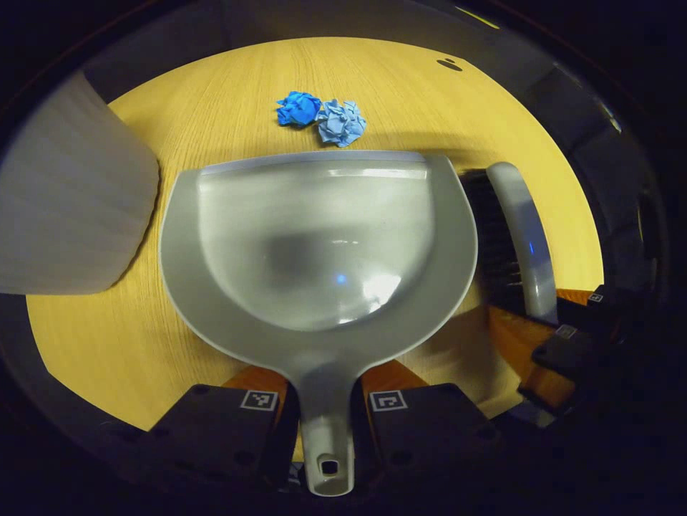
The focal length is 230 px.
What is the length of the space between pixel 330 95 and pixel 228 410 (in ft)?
1.094

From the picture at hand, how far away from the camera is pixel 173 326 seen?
0.158 meters

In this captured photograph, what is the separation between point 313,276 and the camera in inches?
6.46

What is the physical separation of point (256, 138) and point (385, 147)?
0.443 feet

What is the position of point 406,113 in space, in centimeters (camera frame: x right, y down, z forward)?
(8.5, -20.5, 22.3)

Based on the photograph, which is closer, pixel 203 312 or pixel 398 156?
pixel 203 312

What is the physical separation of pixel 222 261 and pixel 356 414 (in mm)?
146

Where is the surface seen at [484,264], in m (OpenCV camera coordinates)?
(0.144, 0.007, 0.198)

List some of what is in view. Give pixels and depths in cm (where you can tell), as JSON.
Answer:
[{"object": "grey dustpan", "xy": [316, 243], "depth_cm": 16.7}, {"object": "round wooden desktop", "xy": [102, 344]}, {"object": "pale ribbed garbage bin", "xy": [66, 214]}]

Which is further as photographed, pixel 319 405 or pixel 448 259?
pixel 448 259

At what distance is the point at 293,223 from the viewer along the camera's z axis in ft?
0.546

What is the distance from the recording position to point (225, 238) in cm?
15.7

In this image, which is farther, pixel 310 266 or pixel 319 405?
pixel 310 266

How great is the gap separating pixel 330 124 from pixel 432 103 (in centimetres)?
19.7

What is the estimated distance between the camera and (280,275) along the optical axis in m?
0.161

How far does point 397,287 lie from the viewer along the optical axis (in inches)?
6.57

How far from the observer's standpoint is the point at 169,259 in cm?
11.8

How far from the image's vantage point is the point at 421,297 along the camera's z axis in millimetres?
152
